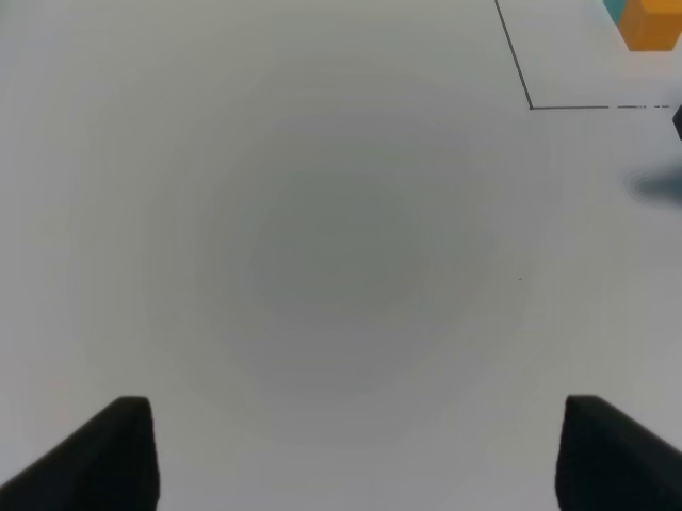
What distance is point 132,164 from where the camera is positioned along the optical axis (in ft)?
1.562

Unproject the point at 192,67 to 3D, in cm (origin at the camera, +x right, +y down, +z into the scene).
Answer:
(-13.1, -16.2, 55.0)

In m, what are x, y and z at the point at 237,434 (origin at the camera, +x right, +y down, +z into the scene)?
(-0.059, 0.095, 0.352)

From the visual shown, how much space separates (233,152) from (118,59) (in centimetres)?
15.3

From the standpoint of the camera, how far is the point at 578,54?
1.925 feet

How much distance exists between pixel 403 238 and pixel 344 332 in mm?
87

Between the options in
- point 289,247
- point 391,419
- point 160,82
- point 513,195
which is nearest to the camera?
point 391,419

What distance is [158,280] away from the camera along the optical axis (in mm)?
412

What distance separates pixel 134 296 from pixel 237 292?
6.2cm

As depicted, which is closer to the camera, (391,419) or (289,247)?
(391,419)

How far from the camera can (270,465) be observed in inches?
13.47

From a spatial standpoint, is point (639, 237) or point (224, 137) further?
point (224, 137)

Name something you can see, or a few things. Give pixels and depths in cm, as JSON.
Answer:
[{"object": "template", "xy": [649, 21], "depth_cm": 57.7}]

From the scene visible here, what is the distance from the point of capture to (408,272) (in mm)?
427

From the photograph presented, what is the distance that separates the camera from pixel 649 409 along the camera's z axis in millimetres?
372

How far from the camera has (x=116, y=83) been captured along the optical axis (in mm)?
532

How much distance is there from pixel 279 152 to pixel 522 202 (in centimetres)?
18.5

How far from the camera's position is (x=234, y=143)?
19.51 inches
